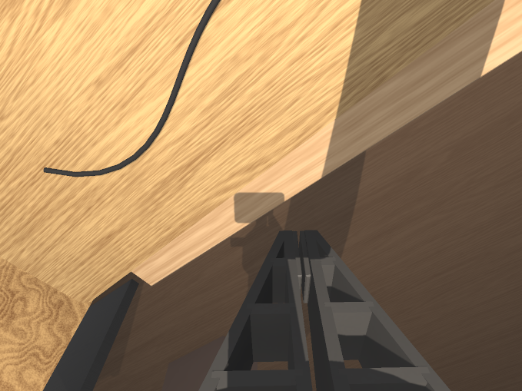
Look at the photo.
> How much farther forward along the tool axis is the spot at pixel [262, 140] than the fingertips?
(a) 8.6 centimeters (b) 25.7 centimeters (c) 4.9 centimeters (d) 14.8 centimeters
(b)
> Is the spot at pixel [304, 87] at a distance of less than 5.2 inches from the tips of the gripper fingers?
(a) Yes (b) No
(b)
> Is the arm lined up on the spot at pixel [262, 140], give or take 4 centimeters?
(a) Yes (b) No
(b)
